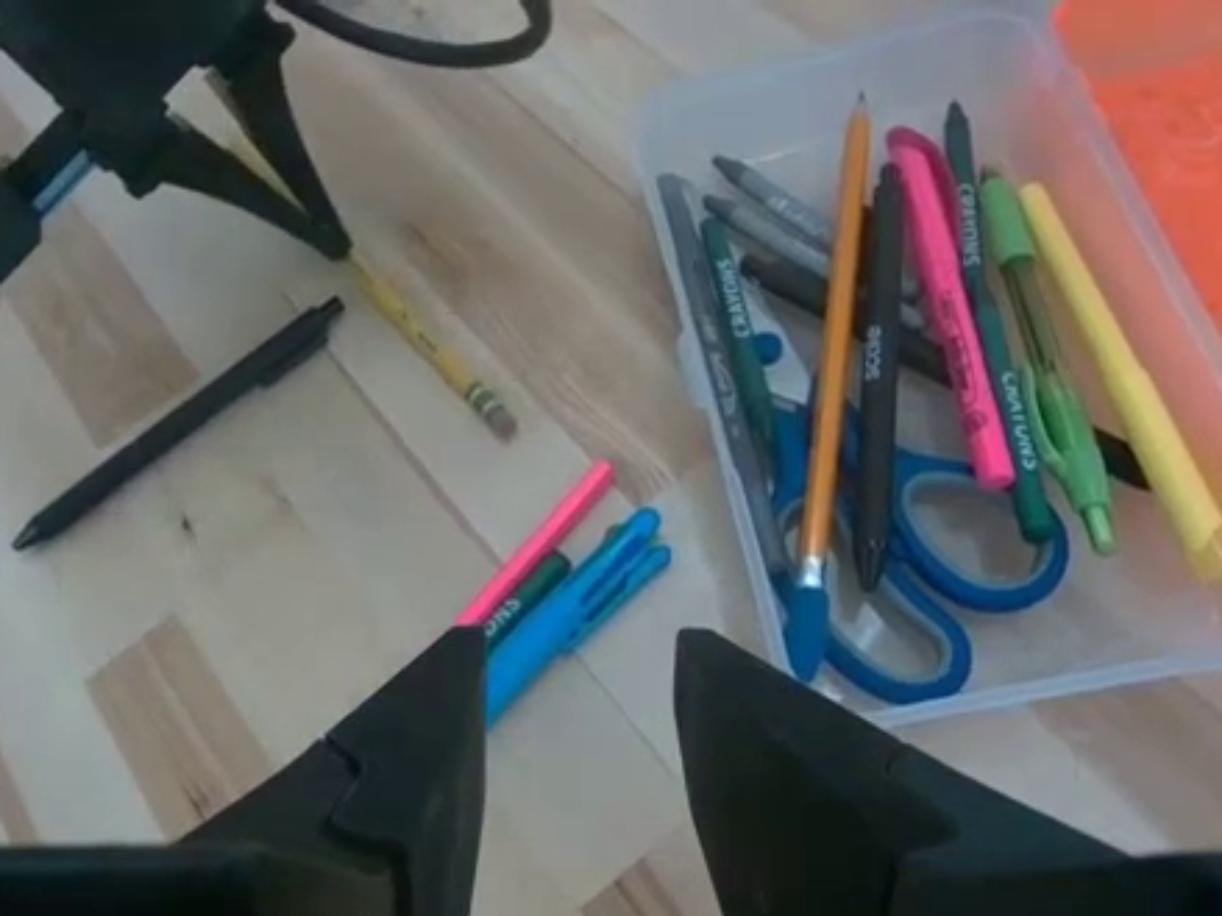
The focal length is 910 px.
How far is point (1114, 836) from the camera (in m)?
0.233
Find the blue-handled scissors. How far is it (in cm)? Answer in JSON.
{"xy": [922, 580], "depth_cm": 25.4}
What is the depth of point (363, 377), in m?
0.324
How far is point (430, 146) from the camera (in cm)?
36.0
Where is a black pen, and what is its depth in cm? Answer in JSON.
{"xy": [290, 346], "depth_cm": 33.0}
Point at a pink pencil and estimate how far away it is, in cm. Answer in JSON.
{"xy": [917, 154], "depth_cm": 29.8}
